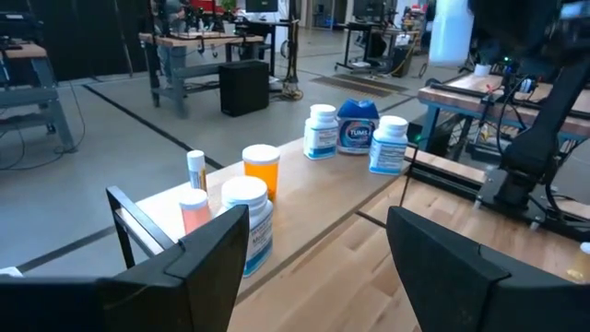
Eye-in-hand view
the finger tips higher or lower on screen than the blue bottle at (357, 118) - lower
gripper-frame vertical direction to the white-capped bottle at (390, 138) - down
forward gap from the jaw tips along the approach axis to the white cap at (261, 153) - 24.4 cm
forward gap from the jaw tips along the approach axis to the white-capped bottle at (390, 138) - 33.3 cm
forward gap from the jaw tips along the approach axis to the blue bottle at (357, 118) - 39.3 cm
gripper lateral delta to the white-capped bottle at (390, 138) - right: 12.7 cm
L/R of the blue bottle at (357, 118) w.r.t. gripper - right
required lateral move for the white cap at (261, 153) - left
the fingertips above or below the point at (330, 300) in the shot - above
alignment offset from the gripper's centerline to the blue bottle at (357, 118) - right: 8.7 cm; down: 3.5 cm
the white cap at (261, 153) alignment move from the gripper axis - left: 5.3 cm; down: 4.9 cm
